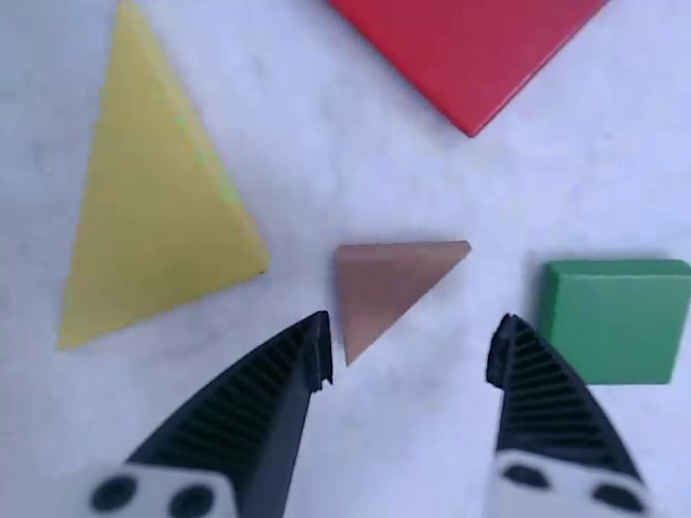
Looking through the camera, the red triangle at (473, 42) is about 10.3 centimeters away.
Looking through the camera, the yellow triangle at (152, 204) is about 12.7 centimeters away.
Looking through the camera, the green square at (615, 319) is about 12.5 centimeters away.
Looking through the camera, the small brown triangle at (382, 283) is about 12.7 centimeters away.
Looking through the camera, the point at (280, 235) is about 13.0 centimeters away.
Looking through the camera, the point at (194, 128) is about 11.9 centimeters away.
